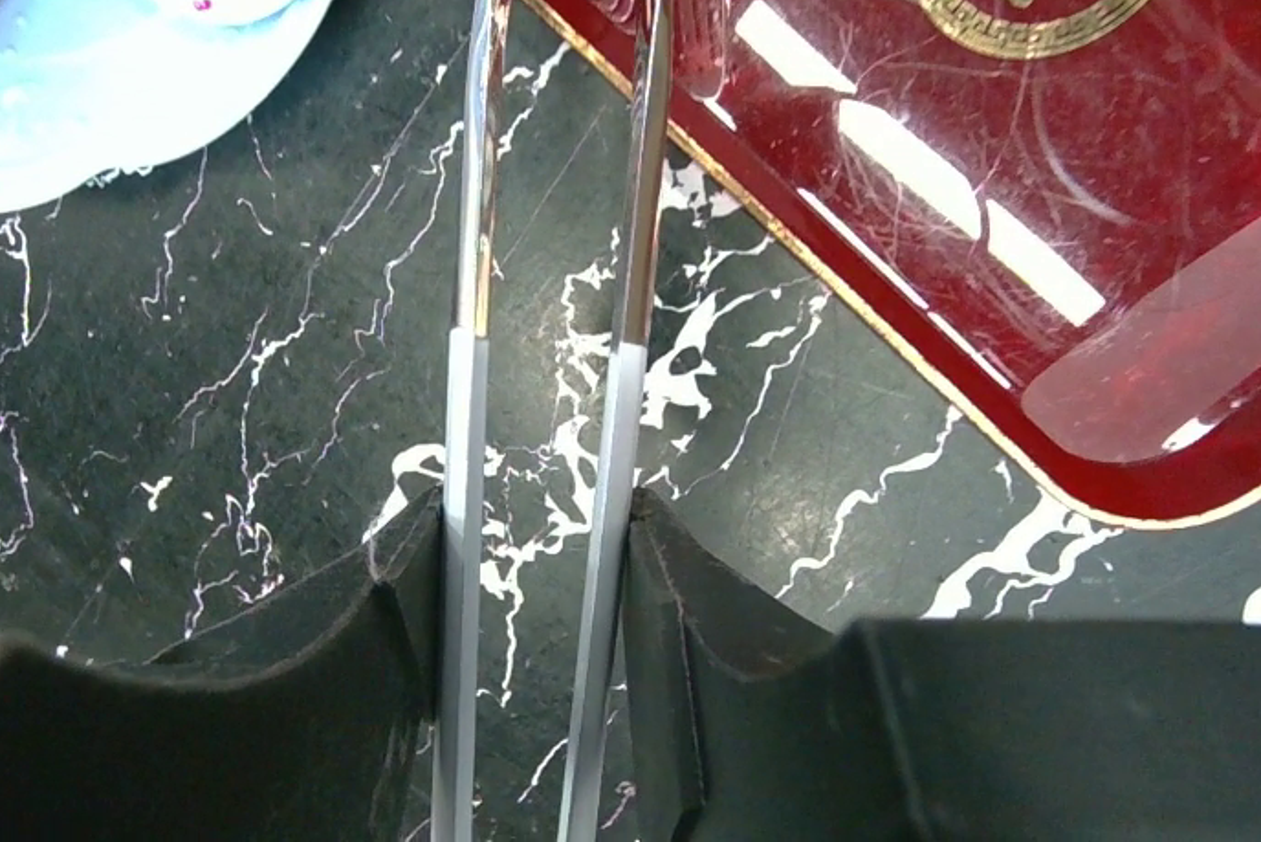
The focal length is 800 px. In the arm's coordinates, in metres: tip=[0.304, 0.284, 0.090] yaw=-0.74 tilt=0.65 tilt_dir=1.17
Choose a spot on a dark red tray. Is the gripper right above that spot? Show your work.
Dark red tray: pixel (1036, 144)
Spot straight below the gripper: (610, 403)
Offset right in the image ~ 0.097 m
Offset up in the image ~ 0.067 m
Image right, in the arm's axes = (cos(yaw), sin(yaw)) = (cos(-0.74), sin(-0.74)) = (0.738, -0.674)
Image up, in the arm's axes = (-sin(yaw), cos(yaw)) = (0.674, 0.738)
Move = offset right * image right + offset up * image up = 0.097 * (0.738, -0.674) + 0.067 * (0.674, 0.738) = (0.117, -0.016) m
New position = tip + move = (0.304, 0.284) + (0.117, -0.016) = (0.421, 0.268) m
Length of the move = sqrt(0.117**2 + (-0.016)**2) = 0.118 m
Lined up (within 0.02 m)? 0.118 >= 0.02, so no
